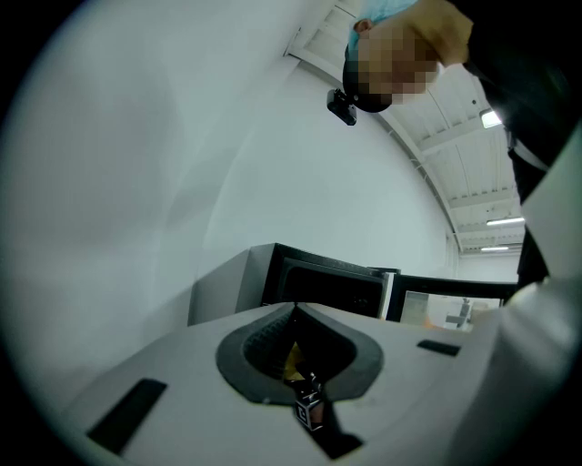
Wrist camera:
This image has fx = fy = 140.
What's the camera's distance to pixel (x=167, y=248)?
36.3 cm
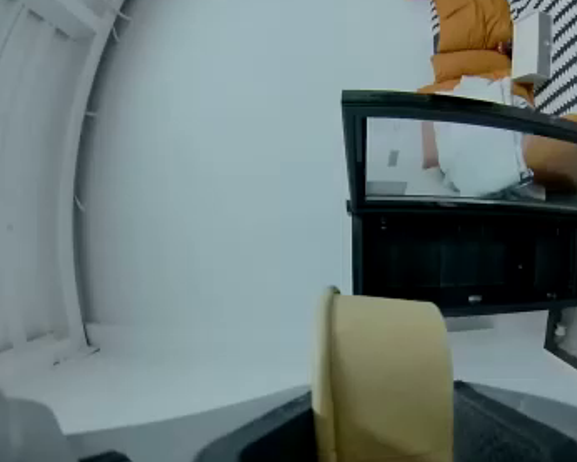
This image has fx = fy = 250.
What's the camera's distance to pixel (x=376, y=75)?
109.3 cm
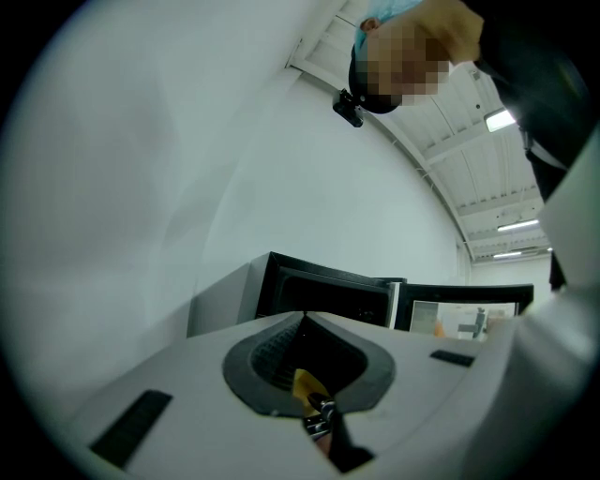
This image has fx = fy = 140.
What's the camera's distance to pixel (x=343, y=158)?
86.8 cm
